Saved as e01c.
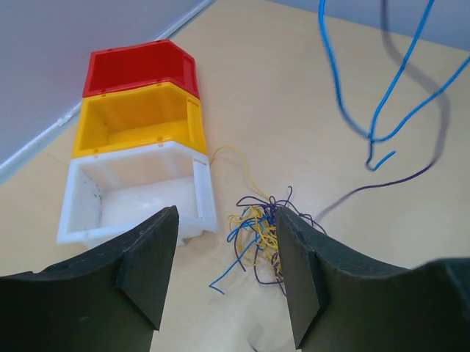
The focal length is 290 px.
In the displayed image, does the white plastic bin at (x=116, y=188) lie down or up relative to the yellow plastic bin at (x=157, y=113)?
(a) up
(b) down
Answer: b
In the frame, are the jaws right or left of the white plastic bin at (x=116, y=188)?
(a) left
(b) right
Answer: b
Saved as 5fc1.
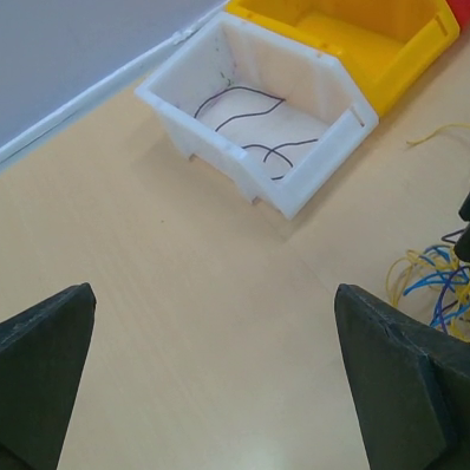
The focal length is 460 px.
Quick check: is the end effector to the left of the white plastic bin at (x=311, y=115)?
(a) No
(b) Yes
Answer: b
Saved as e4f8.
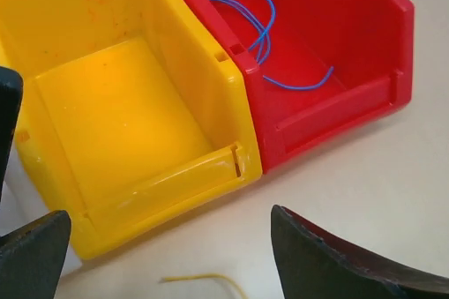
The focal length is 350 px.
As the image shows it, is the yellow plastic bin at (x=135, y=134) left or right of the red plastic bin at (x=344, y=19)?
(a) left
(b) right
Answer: a
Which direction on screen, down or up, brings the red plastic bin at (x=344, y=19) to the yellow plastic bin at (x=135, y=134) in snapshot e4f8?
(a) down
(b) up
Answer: a
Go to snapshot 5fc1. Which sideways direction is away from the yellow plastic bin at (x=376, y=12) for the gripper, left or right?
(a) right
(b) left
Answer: b
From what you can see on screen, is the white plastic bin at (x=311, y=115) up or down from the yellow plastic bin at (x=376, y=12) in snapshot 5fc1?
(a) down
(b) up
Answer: a
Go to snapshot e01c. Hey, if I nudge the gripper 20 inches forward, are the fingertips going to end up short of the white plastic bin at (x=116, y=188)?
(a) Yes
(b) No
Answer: b
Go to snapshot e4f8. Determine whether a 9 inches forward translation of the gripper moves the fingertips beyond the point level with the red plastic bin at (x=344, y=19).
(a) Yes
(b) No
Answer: a
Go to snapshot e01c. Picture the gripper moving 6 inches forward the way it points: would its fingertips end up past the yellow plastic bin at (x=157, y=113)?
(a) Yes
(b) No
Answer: b
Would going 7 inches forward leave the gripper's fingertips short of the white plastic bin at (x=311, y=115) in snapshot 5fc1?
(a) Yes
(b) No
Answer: a
